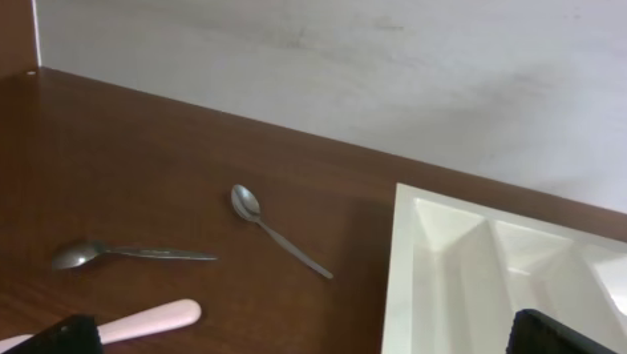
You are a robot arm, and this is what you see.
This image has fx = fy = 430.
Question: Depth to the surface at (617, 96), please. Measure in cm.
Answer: 51.3 cm, roughly.

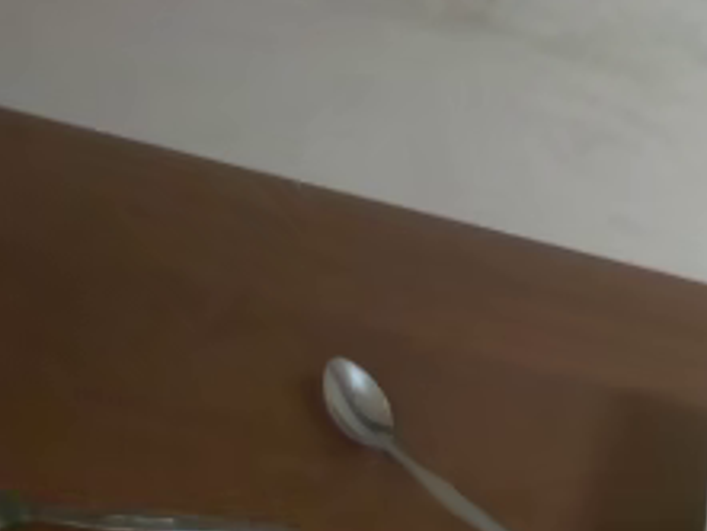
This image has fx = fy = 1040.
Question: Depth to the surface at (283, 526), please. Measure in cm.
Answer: 37.5 cm, roughly.

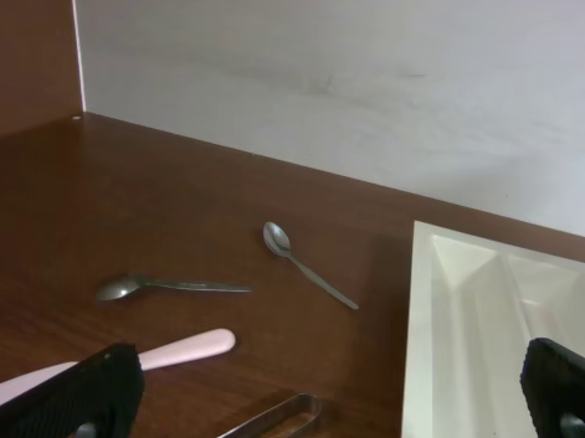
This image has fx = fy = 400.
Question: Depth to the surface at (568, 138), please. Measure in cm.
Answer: 48.9 cm, roughly.

